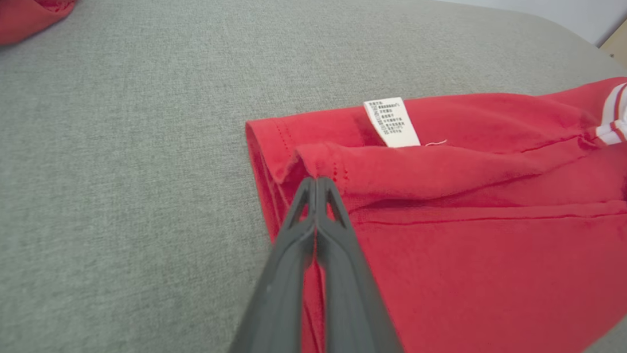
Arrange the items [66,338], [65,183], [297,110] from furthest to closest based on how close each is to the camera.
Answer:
[297,110] → [65,183] → [66,338]

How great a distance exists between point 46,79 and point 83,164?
72 mm

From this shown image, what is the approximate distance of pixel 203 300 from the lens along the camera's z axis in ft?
0.366

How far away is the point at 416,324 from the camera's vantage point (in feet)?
0.392

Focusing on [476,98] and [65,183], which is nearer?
[65,183]

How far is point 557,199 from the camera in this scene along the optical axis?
183mm

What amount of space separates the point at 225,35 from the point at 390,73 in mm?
135

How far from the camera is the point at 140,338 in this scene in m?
0.100

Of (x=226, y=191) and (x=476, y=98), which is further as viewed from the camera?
(x=476, y=98)

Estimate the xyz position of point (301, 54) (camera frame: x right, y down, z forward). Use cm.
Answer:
(-0.9, -9.6, 21.9)

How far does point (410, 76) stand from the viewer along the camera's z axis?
23.5 centimetres

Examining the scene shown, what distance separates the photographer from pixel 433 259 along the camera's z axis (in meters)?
0.138

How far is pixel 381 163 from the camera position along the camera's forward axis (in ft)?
0.429

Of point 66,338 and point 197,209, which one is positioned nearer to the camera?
point 66,338

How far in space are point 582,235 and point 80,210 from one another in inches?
11.00

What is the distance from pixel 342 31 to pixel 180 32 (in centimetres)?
14.1

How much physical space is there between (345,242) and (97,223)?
111 millimetres

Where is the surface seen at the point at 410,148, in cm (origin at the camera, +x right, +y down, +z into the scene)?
(5.0, -1.4, 14.5)

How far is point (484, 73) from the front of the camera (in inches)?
10.73

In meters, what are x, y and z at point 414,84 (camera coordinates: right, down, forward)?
(0.083, -0.076, 0.229)

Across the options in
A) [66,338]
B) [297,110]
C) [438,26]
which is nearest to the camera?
[66,338]

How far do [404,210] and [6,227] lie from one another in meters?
0.180

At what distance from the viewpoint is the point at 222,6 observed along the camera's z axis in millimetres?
247
